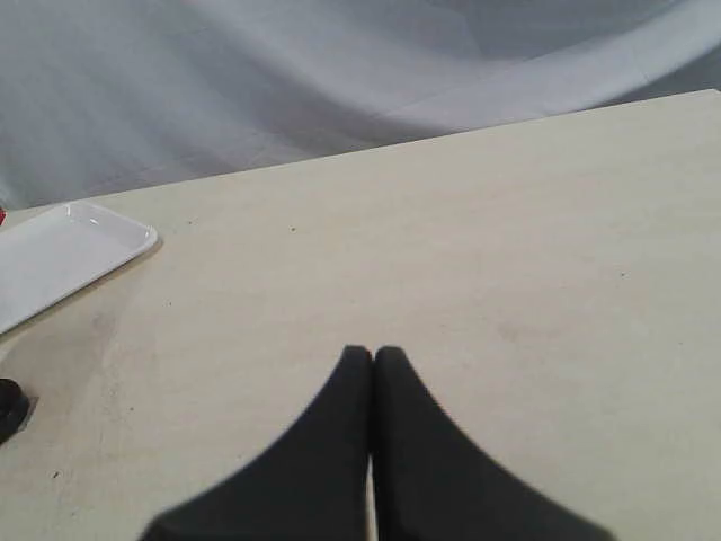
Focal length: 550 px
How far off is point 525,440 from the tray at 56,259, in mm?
499

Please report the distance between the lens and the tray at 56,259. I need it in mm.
584

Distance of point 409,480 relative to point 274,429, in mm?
300

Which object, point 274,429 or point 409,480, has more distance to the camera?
point 274,429

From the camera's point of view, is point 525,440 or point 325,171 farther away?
point 325,171

